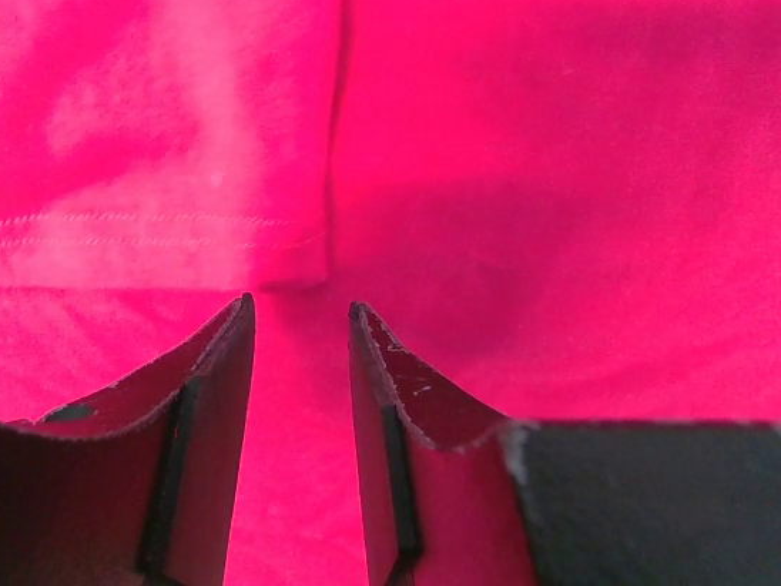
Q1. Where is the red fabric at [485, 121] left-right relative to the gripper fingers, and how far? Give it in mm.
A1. It's 48 millimetres right.

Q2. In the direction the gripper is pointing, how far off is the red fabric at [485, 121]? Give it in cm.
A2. 3.9 centimetres.

